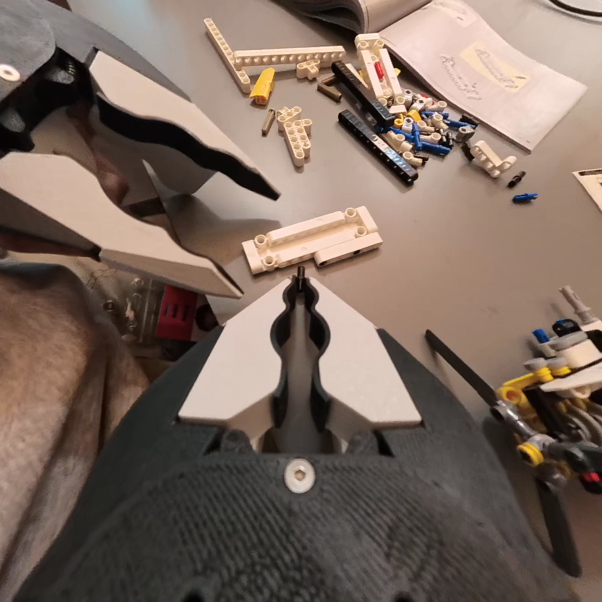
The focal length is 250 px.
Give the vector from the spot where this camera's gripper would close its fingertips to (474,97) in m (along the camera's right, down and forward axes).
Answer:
(0.160, -0.173, 0.080)

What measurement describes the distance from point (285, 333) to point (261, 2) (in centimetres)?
38.0

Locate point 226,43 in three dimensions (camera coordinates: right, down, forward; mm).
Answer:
(-68, -235, 230)

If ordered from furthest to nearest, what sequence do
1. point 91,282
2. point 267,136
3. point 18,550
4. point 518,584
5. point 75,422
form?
point 267,136 > point 91,282 > point 75,422 > point 18,550 > point 518,584

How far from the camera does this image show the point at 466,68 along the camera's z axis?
0.244m

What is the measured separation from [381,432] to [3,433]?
0.145 m

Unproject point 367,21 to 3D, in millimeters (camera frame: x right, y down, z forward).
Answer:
(62, -260, 235)

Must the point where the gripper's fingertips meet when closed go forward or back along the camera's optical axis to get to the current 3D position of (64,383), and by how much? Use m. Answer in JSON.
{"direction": "back", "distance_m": 0.034}

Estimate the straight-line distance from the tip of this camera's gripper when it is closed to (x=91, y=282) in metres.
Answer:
0.138

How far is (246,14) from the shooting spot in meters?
0.265

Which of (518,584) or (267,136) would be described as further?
(267,136)

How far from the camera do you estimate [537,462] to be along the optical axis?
97 millimetres

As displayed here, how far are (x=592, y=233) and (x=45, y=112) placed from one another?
33.6 cm

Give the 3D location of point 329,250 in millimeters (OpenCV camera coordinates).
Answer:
(18, -33, 162)

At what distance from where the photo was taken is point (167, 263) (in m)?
0.113

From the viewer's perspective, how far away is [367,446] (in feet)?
0.190

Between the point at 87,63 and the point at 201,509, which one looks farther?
the point at 87,63

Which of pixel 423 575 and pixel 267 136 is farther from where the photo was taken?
pixel 267 136

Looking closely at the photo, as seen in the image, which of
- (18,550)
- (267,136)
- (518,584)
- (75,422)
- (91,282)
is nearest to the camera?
(518,584)

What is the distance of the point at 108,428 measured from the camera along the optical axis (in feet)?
0.442

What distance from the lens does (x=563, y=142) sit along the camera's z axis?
0.720ft

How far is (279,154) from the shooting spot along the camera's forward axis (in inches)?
7.81

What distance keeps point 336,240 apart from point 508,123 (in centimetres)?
20.4

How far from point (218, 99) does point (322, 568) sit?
0.288 metres

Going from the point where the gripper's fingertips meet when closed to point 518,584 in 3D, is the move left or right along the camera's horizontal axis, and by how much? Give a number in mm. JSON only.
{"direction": "right", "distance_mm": 33}

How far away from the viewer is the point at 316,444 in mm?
129

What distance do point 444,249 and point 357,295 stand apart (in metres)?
0.073
